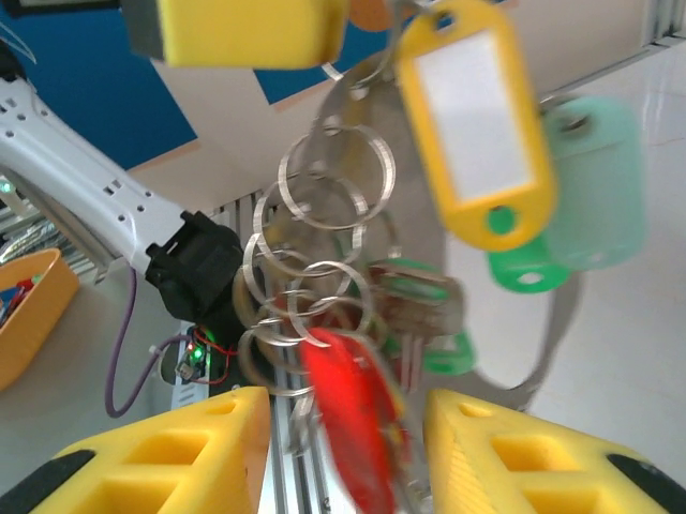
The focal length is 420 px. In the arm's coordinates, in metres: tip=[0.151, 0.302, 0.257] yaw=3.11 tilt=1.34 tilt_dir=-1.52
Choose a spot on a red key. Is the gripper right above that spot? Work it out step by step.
Red key: at (338, 375)
Where the gripper would land: (346, 407)
Gap right in the image ≈ 0.002 m
Gap up in the image ≈ 0.001 m
Image right, in the arm's axes = (cos(yaw), sin(yaw)) = (cos(3.11), sin(3.11)) = (-1.000, 0.032)
Image up, in the arm's axes = (-sin(yaw), cos(yaw)) = (-0.032, -1.000)
Move = gap right · image right + gap up · image up = 0.002 · (-1.000, 0.032) + 0.001 · (-0.032, -1.000) = (-0.002, -0.001) m
Goal = tip + move = (0.151, 0.302) + (-0.002, -0.001) = (0.149, 0.301) m
Length of the move = √((-0.002)² + (-0.001)²) = 0.002 m
Lined up (within 0.02 m)? 0.002 < 0.02, so yes
